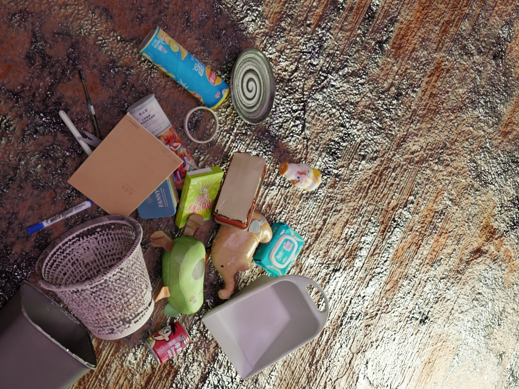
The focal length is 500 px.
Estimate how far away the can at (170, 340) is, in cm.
117.0
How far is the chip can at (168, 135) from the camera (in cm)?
110.3
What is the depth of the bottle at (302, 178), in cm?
126.3
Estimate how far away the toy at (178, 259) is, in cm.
113.7
